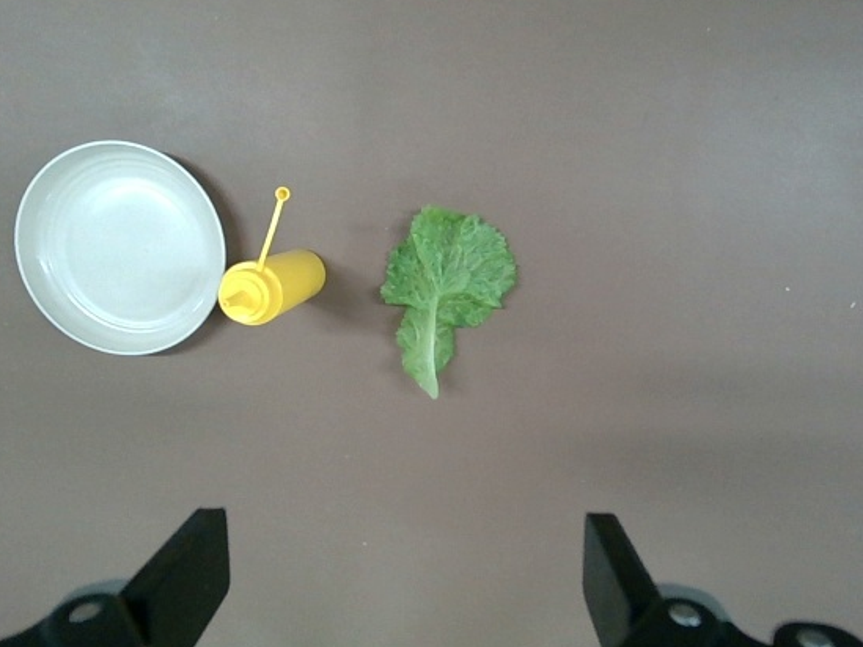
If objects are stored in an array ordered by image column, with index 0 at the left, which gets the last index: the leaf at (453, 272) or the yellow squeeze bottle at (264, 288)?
the leaf
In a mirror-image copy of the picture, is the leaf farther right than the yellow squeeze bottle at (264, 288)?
no
